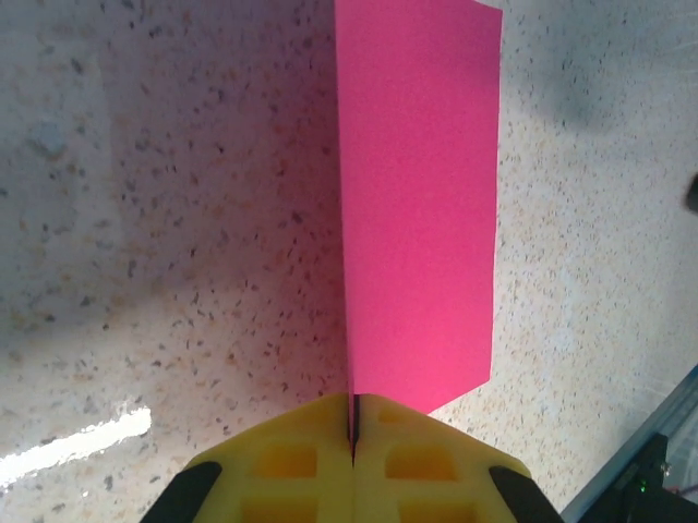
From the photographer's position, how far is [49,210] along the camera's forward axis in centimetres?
10.3

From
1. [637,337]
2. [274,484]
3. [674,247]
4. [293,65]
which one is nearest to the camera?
[274,484]

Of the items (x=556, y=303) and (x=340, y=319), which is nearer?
(x=340, y=319)

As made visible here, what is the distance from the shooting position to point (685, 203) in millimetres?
177

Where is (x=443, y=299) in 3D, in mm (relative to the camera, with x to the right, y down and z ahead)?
(44, 18, 200)

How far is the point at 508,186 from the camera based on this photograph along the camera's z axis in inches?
8.79

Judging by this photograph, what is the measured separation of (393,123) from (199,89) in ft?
0.25

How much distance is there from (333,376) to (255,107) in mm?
102

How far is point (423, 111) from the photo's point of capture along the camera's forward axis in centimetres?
17.6

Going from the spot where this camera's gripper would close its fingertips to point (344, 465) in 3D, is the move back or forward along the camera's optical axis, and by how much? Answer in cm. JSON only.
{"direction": "back", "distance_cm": 3.1}

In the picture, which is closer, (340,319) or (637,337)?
(340,319)

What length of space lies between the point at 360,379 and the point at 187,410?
0.222 ft

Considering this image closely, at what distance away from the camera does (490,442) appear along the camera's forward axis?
247 millimetres

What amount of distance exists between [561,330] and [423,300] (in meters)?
0.15

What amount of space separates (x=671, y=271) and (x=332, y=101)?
0.43 m

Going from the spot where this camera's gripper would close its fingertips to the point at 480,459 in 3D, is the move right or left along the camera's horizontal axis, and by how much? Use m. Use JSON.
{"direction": "right", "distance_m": 0.018}

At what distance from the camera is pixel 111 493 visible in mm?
121

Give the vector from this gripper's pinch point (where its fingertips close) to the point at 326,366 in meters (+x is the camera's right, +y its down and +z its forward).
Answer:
(-0.010, 0.007, 0.071)

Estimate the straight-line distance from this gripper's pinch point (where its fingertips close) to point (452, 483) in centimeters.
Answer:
3.8

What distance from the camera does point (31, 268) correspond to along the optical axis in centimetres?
10.3

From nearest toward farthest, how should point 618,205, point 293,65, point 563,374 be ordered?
point 293,65
point 563,374
point 618,205

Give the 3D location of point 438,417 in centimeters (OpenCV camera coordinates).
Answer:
(4.5, 7.9, 21.3)

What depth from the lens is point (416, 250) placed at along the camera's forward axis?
0.18m

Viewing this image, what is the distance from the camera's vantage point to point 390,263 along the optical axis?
0.573 ft

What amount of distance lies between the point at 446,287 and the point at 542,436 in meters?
0.17

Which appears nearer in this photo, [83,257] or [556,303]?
[83,257]

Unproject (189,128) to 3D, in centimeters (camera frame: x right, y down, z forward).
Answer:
(-4.6, -3.8, 12.1)
